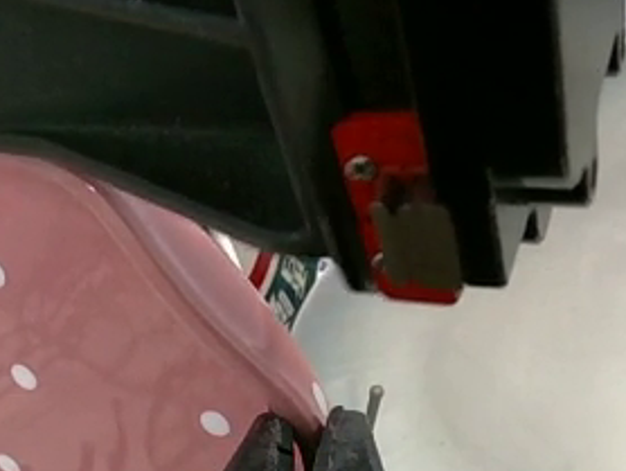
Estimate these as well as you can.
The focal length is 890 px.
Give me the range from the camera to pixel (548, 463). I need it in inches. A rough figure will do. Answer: 11 in
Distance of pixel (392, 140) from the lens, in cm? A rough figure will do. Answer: 7 cm
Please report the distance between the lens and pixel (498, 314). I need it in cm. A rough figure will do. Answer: 28 cm
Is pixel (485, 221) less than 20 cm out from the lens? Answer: Yes
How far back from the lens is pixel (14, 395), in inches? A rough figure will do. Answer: 7 in
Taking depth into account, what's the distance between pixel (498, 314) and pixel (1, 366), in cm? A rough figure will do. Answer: 16 cm
